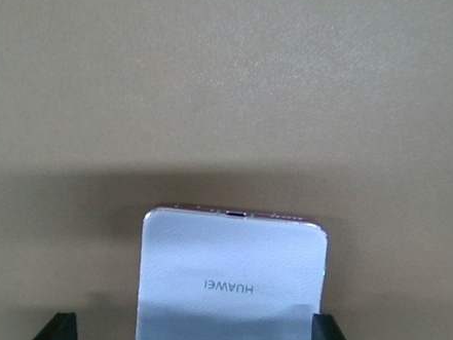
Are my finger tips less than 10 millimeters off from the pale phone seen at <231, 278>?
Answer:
no
